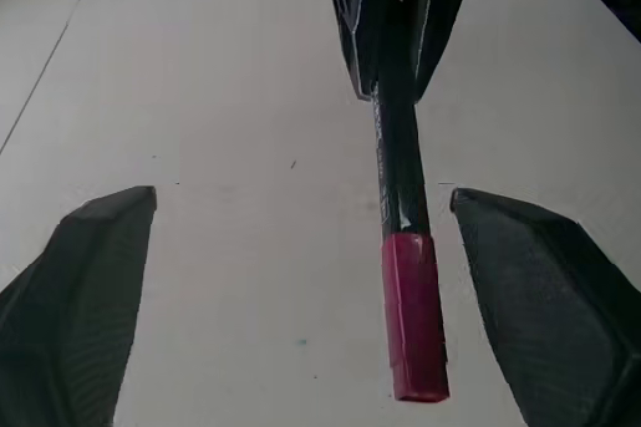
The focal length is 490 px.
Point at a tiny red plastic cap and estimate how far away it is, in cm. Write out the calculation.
Location: (413, 318)
Endpoints: (406, 232), (421, 401)
Apparent size = √((421 − 406)² + (401 − 232)²) = 170 px
Physical size ≈ 3.3 cm
Distance = focal length × physical size ÷ apparent size = 490 × 3.3 ÷ 170 = 9.5 cm
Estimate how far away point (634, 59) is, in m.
0.228
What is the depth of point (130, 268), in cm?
8.4
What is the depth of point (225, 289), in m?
0.195
